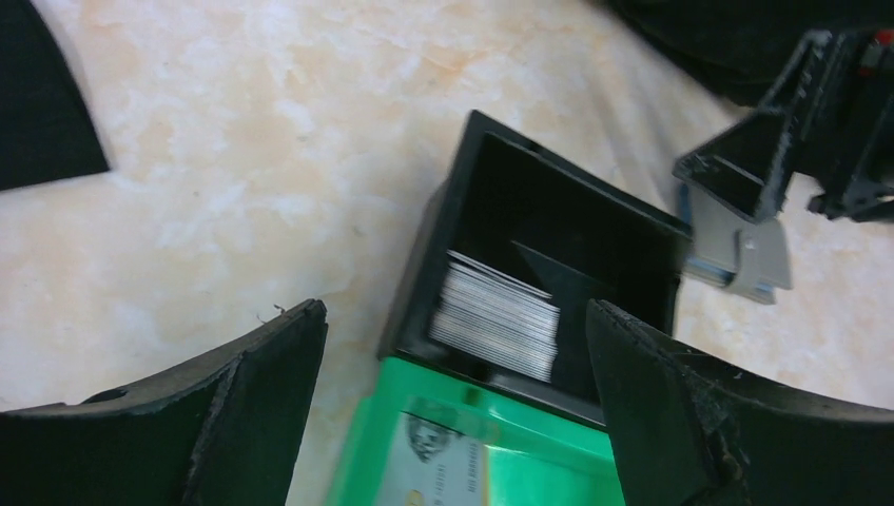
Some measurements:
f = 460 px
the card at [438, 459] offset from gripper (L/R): Left 8 millimetres.
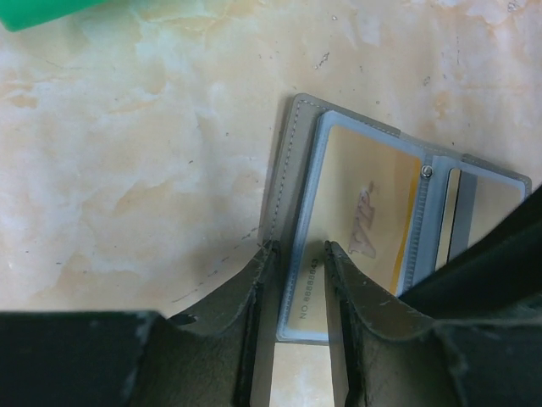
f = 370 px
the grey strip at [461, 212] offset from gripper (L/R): Right 83 millimetres.
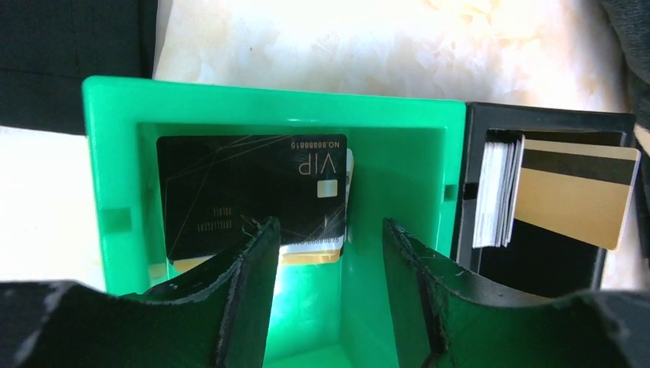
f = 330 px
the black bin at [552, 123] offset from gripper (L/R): Right 99 millimetres.
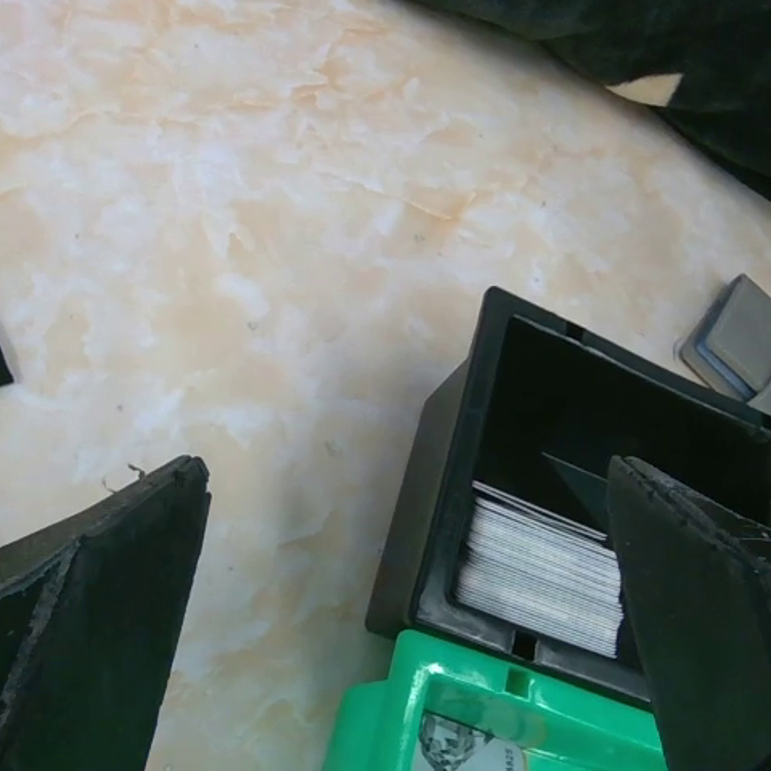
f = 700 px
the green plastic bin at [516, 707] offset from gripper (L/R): Right 31 millimetres.
